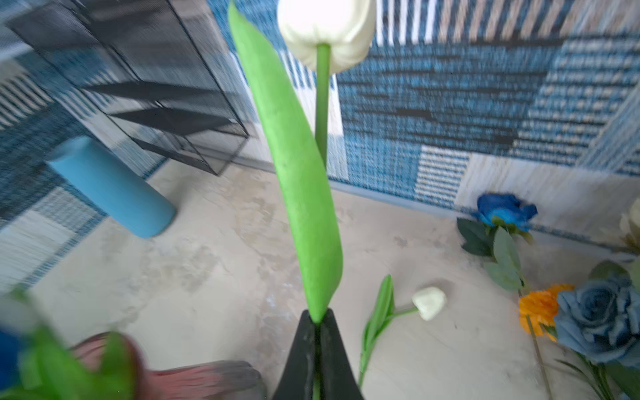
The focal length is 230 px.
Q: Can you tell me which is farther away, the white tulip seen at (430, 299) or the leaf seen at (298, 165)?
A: the white tulip
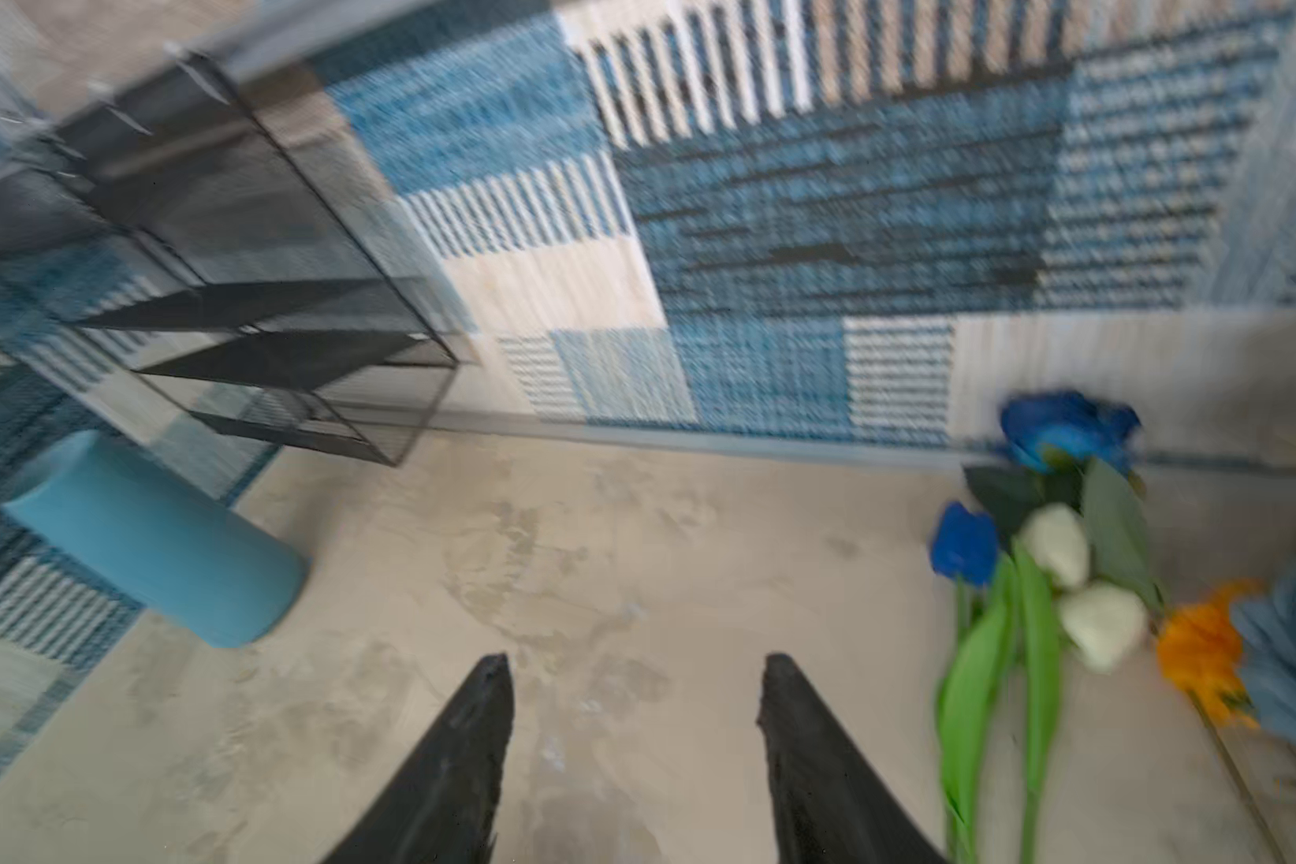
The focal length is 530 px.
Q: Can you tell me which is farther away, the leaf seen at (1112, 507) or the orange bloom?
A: the leaf
